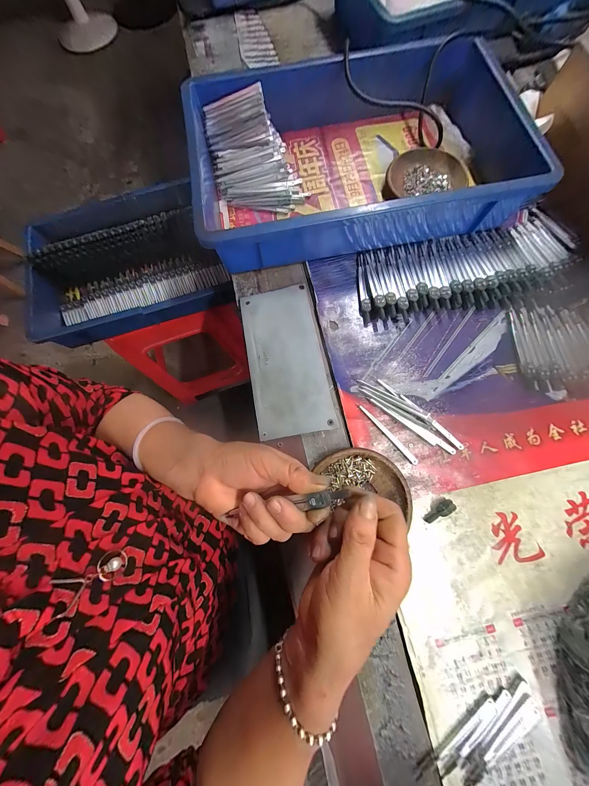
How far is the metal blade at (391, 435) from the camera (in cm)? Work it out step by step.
Edges: (360, 405), (417, 464)
True span: about 9.9 cm
Span in the image = sqrt((417 - 360)^2 + (464 - 405)^2) = 82 px
Focal length: about 250 px
Depth = focal length * true span / span in the image = 250 * 9.9 / 82 = 30.2 cm
